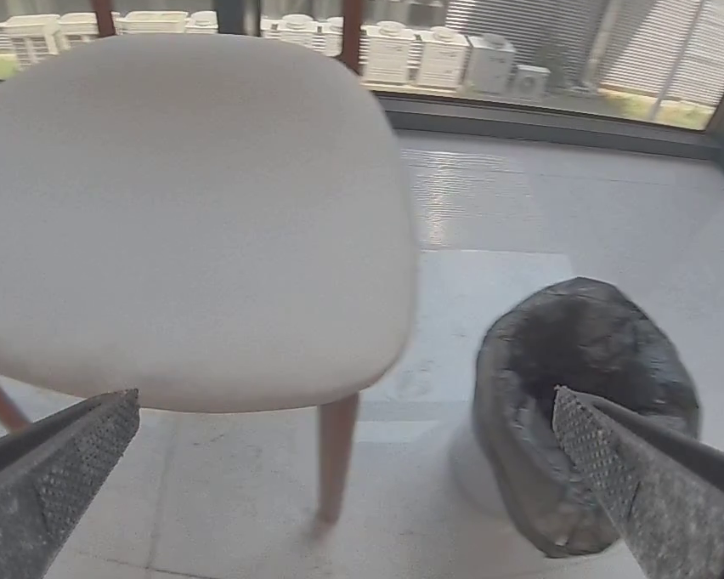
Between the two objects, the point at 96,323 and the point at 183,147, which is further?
the point at 183,147

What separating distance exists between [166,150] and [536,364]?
0.446 meters

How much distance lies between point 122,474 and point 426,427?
417 mm

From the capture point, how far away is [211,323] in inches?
7.93

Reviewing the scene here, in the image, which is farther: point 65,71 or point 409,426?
point 409,426

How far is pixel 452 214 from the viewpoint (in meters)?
0.949

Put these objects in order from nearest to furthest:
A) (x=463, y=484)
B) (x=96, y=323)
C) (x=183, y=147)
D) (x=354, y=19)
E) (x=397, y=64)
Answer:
(x=96, y=323) < (x=183, y=147) < (x=354, y=19) < (x=463, y=484) < (x=397, y=64)

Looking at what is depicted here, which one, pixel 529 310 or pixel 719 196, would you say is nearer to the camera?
pixel 529 310

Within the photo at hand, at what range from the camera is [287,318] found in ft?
0.679

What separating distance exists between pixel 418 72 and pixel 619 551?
1.043 metres

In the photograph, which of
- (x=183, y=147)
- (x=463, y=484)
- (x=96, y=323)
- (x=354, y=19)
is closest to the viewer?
(x=96, y=323)

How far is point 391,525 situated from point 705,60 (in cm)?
139.9

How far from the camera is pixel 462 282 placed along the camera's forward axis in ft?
2.729

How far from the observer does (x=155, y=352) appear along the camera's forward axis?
190 mm

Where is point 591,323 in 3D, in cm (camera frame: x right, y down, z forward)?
(26.1, 4.7, 48.6)

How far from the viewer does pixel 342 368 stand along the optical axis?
0.196 m

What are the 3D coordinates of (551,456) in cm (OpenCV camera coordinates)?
(16.7, 15.3, 38.2)

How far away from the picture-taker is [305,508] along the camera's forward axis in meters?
0.555

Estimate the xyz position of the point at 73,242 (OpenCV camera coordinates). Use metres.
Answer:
(-0.160, -0.020, 0.217)

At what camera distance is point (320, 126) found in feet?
0.988

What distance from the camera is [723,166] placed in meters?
1.148

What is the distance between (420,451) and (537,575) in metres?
0.230

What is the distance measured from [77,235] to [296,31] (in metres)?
0.891
